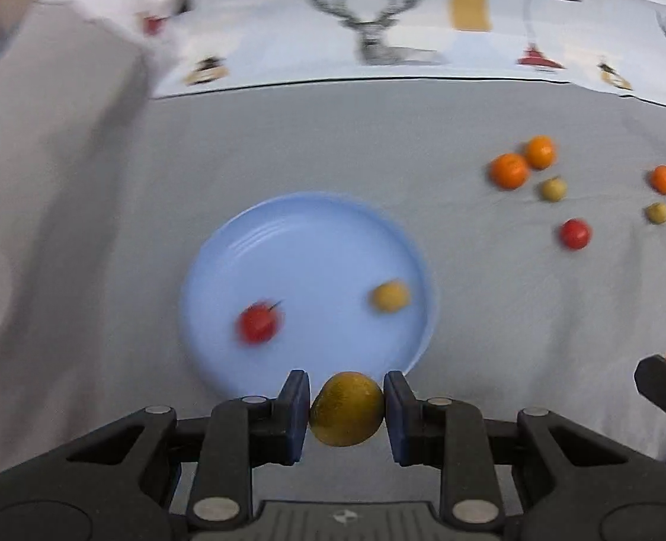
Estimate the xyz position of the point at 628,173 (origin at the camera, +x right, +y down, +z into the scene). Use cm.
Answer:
(35.6, -11.9, 43.7)

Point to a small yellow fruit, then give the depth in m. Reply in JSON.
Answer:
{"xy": [389, 296], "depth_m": 0.338}

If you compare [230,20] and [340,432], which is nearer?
[340,432]

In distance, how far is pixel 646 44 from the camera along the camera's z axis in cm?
54.4

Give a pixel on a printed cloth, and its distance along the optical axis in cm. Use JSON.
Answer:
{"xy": [391, 20], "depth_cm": 56.6}

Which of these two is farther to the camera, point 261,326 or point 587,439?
point 261,326

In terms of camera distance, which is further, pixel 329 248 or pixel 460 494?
pixel 329 248

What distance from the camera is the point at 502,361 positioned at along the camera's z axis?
330mm

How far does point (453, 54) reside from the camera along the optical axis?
54.7cm

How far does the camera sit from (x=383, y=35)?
0.562 metres

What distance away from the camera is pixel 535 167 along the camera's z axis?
17.27 inches

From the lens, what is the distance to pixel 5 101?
0.925 ft

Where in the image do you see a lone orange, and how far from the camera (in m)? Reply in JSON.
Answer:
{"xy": [663, 179], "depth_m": 0.416}

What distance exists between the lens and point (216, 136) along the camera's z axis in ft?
1.528

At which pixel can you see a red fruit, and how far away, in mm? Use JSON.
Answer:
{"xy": [259, 323], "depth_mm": 323}

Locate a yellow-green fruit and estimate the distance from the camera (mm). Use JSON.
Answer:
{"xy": [346, 416], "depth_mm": 133}

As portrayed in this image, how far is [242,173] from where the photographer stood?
1.433 ft

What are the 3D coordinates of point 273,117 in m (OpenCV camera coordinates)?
(-0.069, -0.175, 0.481)

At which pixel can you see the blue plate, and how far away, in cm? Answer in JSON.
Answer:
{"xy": [301, 233], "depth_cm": 38.3}

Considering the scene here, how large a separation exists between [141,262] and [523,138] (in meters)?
0.430

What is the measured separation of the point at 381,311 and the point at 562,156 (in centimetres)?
29.7

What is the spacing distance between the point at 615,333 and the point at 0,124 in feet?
1.823

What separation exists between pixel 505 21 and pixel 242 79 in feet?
1.320
